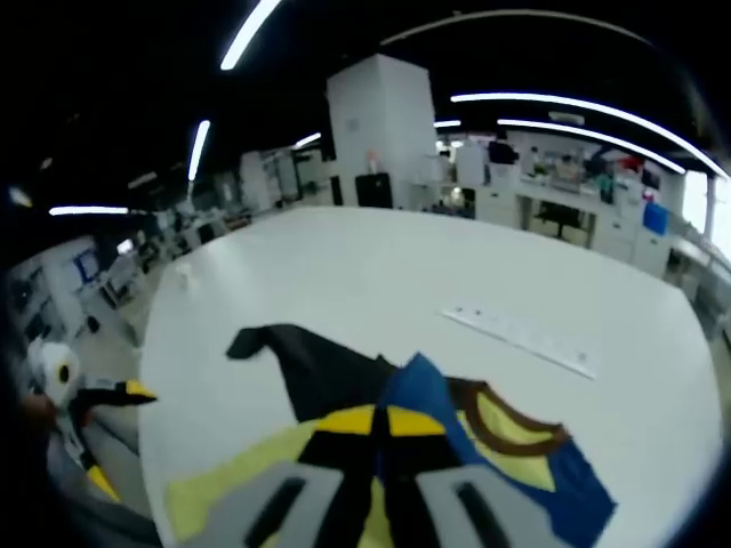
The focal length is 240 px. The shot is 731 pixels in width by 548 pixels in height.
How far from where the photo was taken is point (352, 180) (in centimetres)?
275.2

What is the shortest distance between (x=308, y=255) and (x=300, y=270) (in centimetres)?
11.3

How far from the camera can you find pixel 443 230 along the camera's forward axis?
2.702 feet

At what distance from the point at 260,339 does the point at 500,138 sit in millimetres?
5123

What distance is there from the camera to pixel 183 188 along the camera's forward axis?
141.94 inches

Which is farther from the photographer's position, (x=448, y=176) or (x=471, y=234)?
(x=448, y=176)

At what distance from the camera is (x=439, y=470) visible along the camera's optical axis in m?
0.059

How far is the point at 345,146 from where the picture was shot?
254.9 cm

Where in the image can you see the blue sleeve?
[428,394]

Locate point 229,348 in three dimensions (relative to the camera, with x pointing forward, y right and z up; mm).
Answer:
(386, -273, -98)

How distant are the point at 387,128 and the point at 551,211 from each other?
2125 mm

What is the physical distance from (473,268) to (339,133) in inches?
112.61

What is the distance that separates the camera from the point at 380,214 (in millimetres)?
1129

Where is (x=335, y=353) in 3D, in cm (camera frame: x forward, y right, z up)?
(35.0, -5.9, -8.5)

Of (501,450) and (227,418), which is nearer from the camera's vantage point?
(501,450)

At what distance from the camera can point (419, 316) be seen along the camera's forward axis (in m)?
0.413

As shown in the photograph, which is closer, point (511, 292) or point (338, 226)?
point (511, 292)

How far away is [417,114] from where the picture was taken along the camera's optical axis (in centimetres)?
230.7
